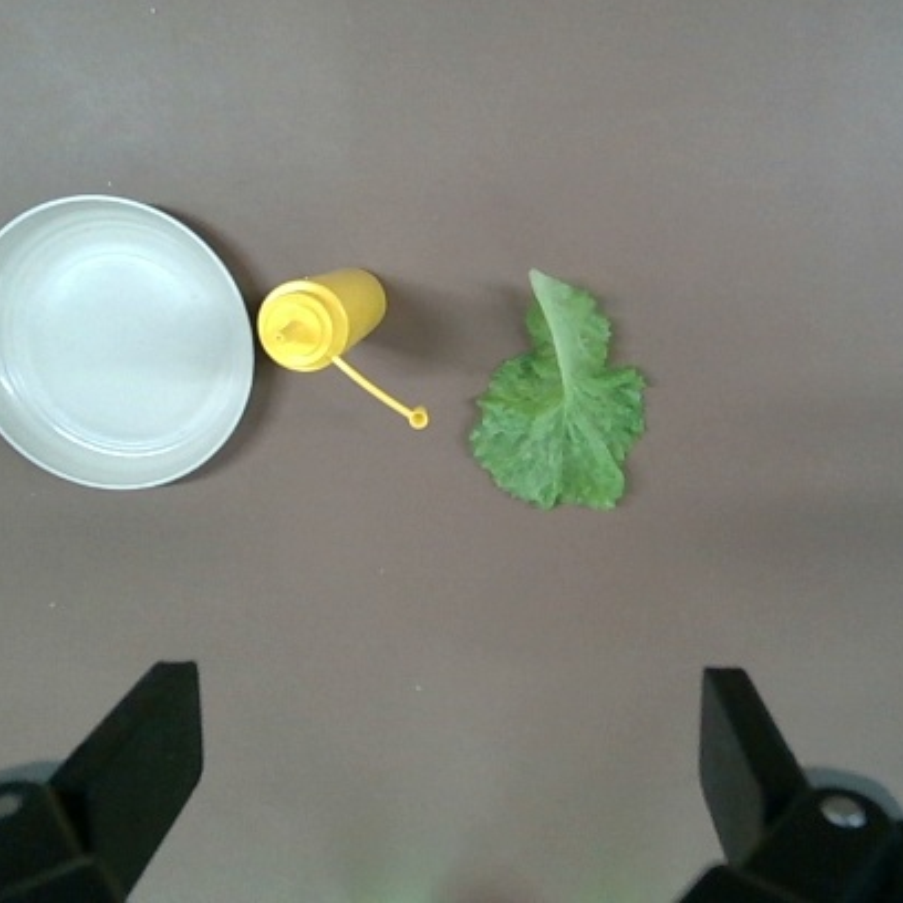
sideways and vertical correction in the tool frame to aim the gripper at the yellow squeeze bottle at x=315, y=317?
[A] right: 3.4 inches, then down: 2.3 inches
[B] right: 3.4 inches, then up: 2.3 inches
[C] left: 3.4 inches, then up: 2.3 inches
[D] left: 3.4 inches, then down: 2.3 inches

C

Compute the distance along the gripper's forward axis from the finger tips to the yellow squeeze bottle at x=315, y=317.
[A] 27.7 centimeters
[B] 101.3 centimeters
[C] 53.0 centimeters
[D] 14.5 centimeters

A

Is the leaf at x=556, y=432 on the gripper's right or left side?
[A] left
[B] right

B

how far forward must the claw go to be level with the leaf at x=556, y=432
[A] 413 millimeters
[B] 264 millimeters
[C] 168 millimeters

A

